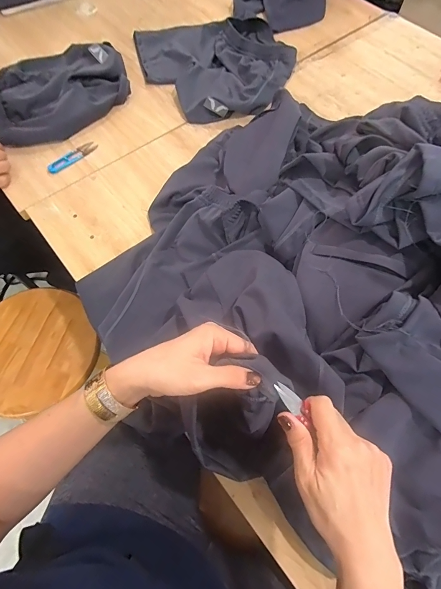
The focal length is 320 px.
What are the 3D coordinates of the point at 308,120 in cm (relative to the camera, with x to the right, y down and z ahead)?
(20.4, -40.3, 74.4)

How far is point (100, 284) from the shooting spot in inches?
22.20

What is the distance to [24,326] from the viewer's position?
2.337 feet

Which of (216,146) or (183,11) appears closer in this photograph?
(216,146)

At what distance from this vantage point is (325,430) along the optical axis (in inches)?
10.88

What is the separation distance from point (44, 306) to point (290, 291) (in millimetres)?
584

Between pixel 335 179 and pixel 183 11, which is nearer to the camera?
pixel 335 179

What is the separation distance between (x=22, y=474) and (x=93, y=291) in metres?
0.329

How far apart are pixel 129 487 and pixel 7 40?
1.163 m

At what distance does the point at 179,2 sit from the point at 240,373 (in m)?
1.234

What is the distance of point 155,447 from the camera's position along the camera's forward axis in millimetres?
460

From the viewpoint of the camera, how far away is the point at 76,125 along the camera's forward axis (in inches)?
29.25

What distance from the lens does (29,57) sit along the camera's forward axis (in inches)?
32.86

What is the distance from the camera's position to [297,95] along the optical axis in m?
0.790

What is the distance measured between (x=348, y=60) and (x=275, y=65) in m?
0.211

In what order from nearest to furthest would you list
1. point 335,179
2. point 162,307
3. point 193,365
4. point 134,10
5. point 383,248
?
point 193,365
point 383,248
point 335,179
point 162,307
point 134,10

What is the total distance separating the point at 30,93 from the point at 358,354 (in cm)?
89.0

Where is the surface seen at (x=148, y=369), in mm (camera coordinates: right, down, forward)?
(-64, 66, 287)

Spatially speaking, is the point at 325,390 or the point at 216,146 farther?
the point at 216,146

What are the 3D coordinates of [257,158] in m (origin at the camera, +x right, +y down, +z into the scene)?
(0.065, -0.239, 0.567)

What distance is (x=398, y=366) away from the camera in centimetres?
34.6

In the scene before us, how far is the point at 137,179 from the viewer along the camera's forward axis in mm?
685

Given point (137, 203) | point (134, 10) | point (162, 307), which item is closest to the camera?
point (162, 307)
